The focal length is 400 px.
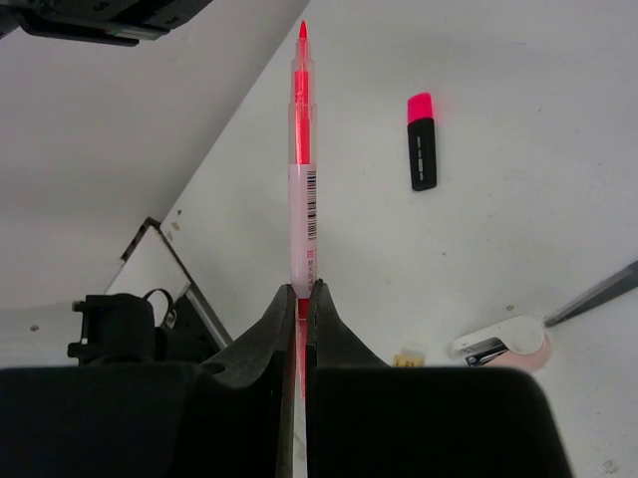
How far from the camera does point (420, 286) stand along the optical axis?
341 millimetres

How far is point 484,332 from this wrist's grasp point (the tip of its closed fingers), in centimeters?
17.5

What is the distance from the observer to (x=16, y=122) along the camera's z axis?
52.7 centimetres

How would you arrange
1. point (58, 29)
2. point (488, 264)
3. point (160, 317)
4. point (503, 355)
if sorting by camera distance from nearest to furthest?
point (58, 29) → point (503, 355) → point (488, 264) → point (160, 317)

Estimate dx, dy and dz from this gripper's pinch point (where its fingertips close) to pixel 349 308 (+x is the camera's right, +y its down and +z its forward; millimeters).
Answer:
(33, 44, 229)

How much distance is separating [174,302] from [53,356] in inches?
8.49

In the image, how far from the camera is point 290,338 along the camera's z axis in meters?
0.095

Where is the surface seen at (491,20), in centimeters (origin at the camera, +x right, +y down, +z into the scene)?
(17.4, -22.5, 39.5)

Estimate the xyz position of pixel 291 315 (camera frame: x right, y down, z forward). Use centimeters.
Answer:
(-0.8, 2.0, 10.8)

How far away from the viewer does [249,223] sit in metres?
0.522

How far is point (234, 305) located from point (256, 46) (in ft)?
1.459

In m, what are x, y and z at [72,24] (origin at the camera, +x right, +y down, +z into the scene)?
(-0.081, -0.071, 0.126)

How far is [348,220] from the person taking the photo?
16.46 inches

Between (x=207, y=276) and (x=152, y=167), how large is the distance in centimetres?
24.6

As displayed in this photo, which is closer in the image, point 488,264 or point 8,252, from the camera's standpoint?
point 488,264

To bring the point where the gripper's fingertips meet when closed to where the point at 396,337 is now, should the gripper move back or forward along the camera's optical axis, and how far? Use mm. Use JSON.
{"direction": "forward", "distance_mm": 188}

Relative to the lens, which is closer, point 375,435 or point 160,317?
point 375,435

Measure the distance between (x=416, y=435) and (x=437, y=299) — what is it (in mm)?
313

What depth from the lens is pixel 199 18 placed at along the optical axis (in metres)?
0.592

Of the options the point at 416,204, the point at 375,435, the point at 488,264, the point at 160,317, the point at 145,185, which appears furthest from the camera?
the point at 145,185

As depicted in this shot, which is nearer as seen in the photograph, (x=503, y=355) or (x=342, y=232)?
(x=503, y=355)

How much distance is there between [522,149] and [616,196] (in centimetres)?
8.1

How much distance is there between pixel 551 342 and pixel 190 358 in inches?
14.05

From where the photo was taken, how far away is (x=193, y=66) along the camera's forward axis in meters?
0.620

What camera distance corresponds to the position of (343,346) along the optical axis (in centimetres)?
8.6

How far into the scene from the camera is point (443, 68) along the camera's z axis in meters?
0.412

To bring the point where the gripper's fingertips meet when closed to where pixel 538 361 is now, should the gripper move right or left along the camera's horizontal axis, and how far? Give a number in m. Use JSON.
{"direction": "right", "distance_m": 0.147}
